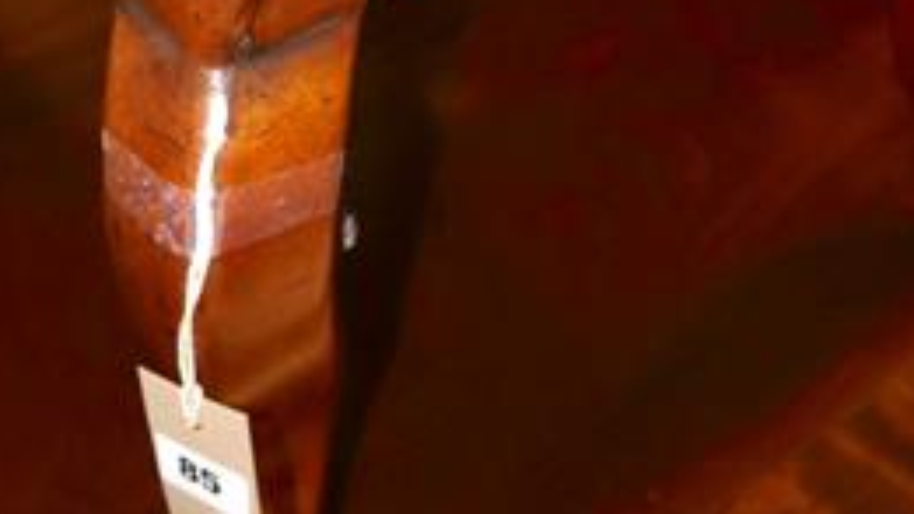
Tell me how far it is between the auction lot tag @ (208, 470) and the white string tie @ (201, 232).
9.3cm
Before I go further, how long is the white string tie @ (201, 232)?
9.6cm
